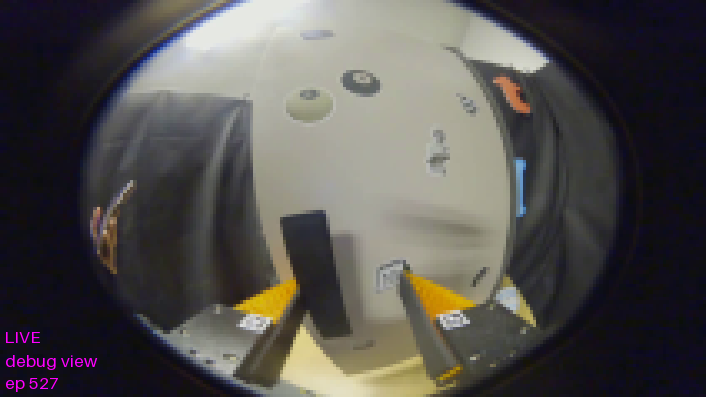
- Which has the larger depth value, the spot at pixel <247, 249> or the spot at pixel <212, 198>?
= spot at pixel <247, 249>
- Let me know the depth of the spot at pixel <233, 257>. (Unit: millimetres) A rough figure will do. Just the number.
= 761
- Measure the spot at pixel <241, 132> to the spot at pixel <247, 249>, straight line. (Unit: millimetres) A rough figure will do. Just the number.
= 806
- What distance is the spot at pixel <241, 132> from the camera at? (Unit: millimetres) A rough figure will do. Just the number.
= 852
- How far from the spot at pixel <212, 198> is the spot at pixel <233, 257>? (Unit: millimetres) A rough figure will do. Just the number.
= 374
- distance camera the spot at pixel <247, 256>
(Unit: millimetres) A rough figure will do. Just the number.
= 850
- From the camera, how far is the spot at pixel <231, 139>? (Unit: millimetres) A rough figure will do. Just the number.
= 793
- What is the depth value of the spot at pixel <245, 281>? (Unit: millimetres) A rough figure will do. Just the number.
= 804
